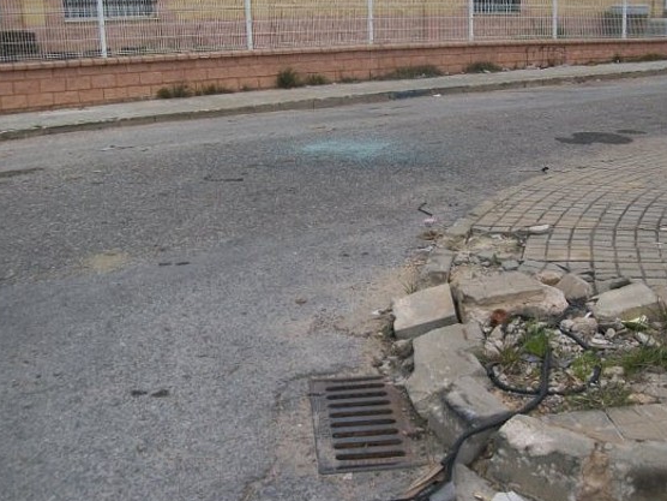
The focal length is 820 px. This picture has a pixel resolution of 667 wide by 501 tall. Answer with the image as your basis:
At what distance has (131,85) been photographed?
1533 cm

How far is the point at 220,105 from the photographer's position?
14.4m

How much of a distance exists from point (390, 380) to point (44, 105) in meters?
12.3

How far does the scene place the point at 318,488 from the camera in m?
3.11

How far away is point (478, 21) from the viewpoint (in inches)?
770

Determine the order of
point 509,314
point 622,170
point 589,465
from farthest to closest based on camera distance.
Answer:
1. point 622,170
2. point 509,314
3. point 589,465

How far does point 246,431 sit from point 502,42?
1780cm

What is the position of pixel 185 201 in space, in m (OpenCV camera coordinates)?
(-1.33, -0.44, 7.42)

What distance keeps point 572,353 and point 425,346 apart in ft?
2.30

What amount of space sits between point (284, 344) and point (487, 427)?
4.93 ft

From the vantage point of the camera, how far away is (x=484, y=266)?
16.8ft

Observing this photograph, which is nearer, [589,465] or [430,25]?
[589,465]

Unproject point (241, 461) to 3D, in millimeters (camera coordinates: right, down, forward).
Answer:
(-366, 843, 3287)

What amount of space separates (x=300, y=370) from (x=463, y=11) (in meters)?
16.8

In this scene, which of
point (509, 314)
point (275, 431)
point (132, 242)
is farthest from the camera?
point (132, 242)

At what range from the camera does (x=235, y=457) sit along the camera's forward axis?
3.32 metres

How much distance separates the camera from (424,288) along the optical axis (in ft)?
16.2

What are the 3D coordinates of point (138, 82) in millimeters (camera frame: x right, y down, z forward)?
(-3643, -3141, 15402)

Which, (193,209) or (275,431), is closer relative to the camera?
(275,431)

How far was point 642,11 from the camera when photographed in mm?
22521

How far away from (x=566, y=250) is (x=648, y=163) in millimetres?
3397

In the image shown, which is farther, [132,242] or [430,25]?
[430,25]

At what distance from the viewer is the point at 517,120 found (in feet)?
37.6
